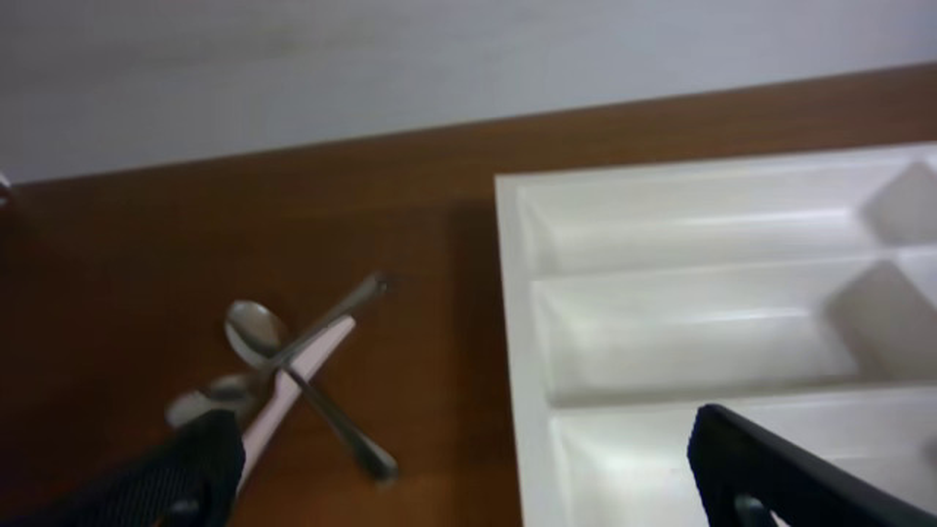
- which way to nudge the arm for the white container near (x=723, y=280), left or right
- right
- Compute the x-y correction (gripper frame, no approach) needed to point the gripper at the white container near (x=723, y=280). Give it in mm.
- right 175 millimeters; down 81 millimeters
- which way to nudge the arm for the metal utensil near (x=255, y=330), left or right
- left
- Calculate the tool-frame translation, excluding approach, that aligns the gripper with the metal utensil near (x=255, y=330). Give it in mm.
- left 166 millimeters; down 135 millimeters
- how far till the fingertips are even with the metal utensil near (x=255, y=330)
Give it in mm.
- 237 millimeters
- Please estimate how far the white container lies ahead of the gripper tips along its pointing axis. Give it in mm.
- 218 millimeters
